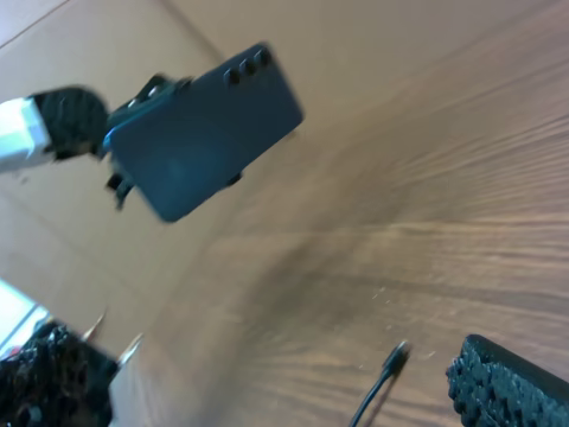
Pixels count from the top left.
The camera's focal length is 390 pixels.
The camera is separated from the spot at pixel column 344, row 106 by 898 millimetres.
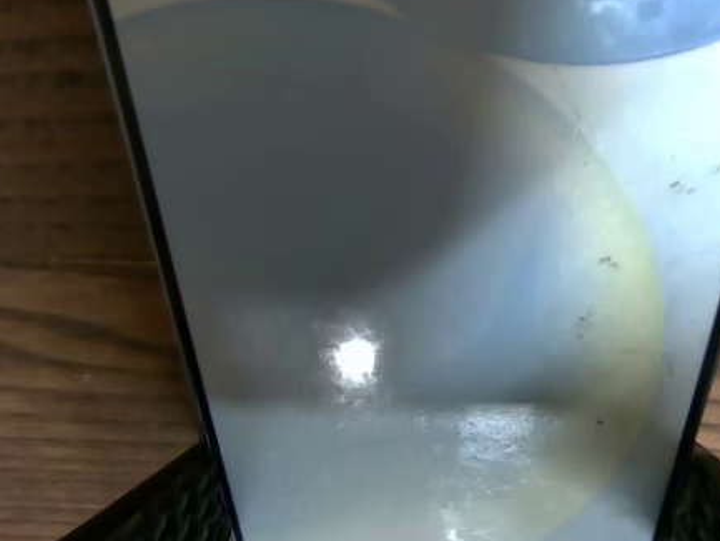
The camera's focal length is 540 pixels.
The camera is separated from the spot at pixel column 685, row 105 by 62 millimetres.
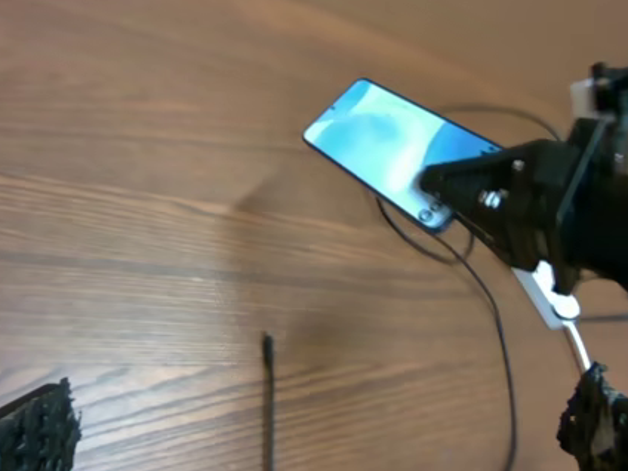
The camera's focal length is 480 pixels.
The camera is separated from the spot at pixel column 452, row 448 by 498 millimetres.
